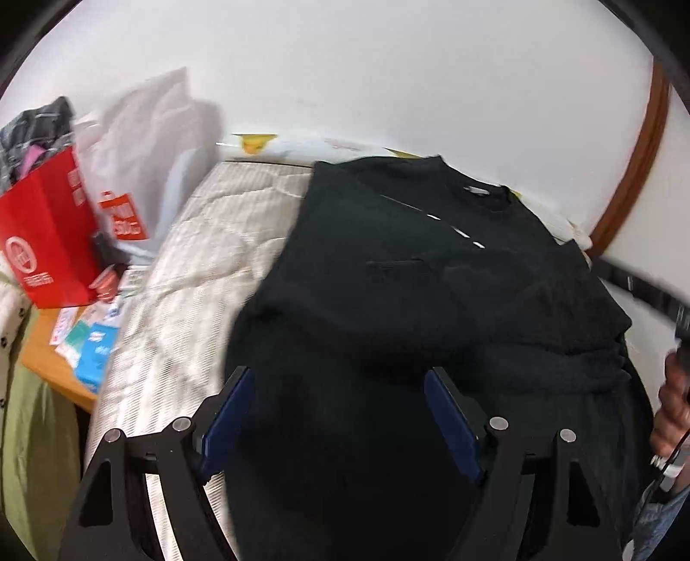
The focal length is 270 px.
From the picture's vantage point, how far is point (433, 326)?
0.205 metres

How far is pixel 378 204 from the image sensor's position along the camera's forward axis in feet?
0.957

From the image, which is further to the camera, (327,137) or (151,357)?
(327,137)

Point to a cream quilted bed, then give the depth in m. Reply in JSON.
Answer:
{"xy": [203, 268], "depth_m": 0.211}

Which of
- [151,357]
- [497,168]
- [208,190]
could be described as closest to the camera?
[151,357]

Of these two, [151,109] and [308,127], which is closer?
[151,109]

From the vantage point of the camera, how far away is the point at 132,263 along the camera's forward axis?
0.375 m

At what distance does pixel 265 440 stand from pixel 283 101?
0.441 meters

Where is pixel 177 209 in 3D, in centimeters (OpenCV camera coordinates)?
(-25.5, -14.0, 34.0)

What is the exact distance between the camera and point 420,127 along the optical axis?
0.369 m

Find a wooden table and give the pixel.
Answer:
(48, 358)

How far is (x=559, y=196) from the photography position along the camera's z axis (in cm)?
44.8

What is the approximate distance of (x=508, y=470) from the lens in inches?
1.93

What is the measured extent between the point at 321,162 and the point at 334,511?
367mm

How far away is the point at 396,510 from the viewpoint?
0.116 m

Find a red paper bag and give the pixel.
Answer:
(48, 242)

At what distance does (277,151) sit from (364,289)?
0.891ft

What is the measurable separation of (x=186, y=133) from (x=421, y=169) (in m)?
0.365

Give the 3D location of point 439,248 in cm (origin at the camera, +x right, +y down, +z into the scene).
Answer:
(10.7, -5.6, 27.2)

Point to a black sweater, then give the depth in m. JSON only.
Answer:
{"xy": [388, 294], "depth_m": 0.218}

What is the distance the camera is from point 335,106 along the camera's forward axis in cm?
34.1

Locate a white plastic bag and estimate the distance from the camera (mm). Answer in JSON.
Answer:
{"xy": [147, 147], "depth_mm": 251}
